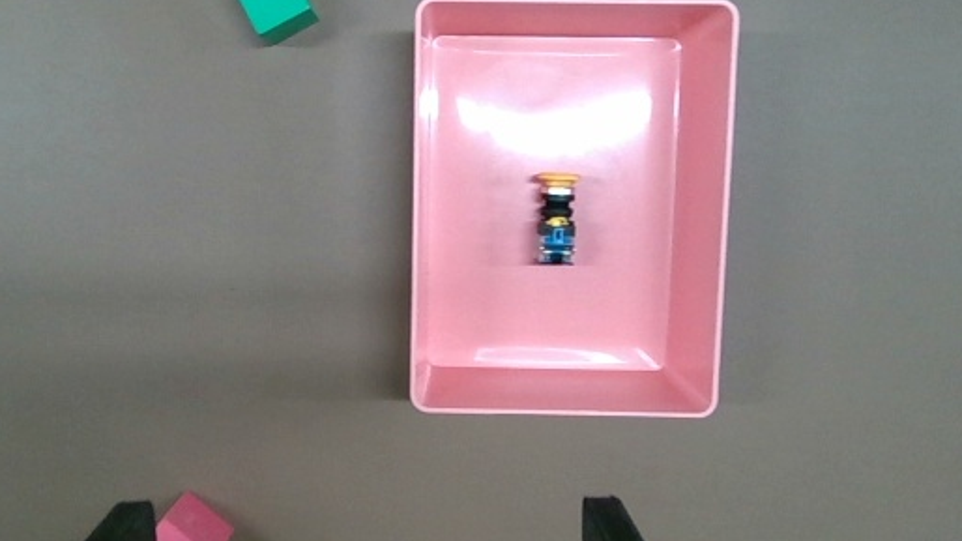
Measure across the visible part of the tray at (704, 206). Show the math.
True size ≈ 32.9 cm
Edges: (570, 415), (576, 1)
Size in the image = √((576 − 570)² + (415 − 1)²) = 414 px
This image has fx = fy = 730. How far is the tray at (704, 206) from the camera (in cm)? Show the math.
Distance = focal length × true size / size in the image = 730 × 32.9 / 414 = 58.0 cm
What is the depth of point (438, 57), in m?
0.642
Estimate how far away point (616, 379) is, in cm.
64.3
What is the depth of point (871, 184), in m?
0.641
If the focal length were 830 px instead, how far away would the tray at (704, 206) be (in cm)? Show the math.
Distance = focal length × true size / size in the image = 830 × 32.9 / 414 = 66.0 cm
